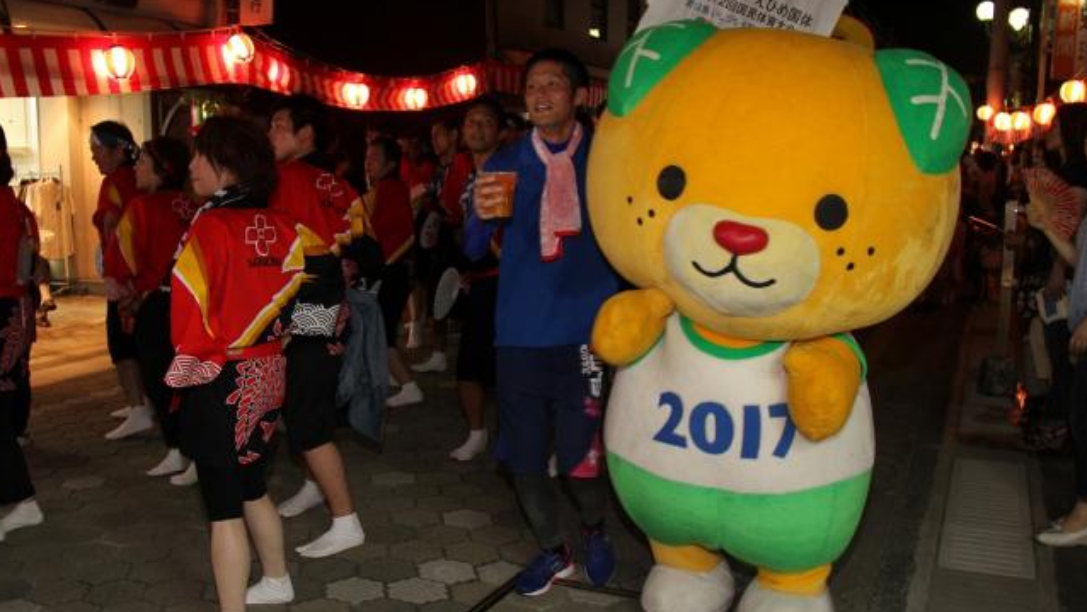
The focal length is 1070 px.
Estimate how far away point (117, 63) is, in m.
8.41
